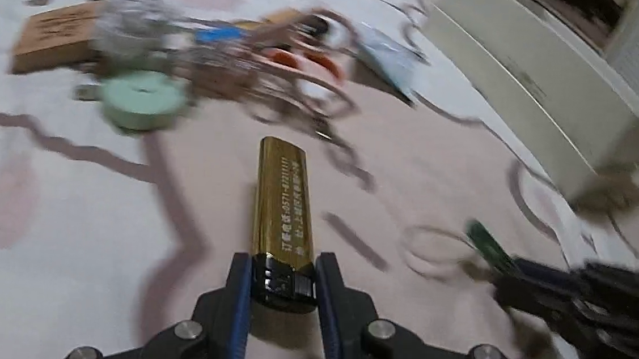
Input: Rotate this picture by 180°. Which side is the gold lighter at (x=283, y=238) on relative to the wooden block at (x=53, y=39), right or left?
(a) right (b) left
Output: (b) left
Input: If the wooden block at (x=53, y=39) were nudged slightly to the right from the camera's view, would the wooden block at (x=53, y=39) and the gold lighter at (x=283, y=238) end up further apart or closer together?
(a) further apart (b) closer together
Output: (b) closer together
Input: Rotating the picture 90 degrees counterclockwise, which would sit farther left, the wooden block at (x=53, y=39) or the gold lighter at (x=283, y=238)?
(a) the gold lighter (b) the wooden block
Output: (b) the wooden block
